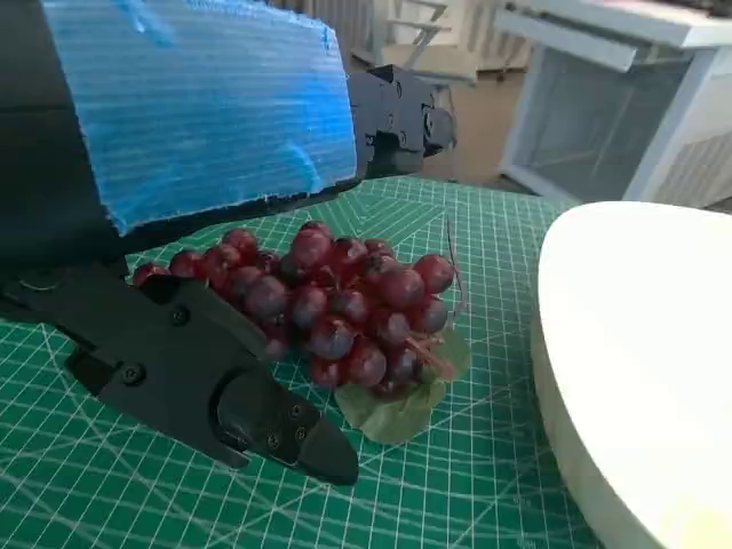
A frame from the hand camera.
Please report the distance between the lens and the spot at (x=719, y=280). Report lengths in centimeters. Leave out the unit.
27.5

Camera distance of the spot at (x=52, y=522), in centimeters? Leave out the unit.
15.9

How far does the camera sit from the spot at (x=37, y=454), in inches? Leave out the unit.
7.0

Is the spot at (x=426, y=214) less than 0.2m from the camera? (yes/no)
No.

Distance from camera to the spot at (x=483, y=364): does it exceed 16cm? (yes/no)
Yes.

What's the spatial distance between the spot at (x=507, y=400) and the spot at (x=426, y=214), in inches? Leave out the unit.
6.8

